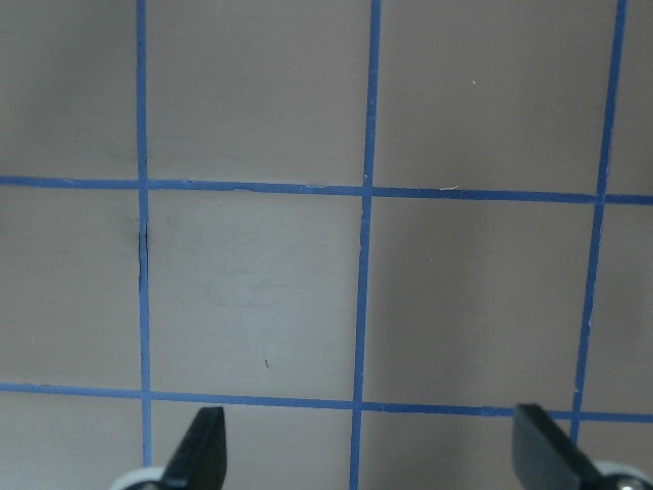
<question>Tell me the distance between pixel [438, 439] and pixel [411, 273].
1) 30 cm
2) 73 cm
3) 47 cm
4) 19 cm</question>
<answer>4) 19 cm</answer>
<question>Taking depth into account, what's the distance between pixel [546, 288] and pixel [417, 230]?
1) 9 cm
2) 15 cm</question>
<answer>2) 15 cm</answer>
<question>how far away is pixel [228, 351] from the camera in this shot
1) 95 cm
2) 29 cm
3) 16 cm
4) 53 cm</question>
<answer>4) 53 cm</answer>
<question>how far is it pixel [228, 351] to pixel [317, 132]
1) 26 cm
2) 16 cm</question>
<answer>1) 26 cm</answer>
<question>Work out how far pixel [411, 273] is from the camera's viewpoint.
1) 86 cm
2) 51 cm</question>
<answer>2) 51 cm</answer>
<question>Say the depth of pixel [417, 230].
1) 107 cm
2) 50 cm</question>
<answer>2) 50 cm</answer>
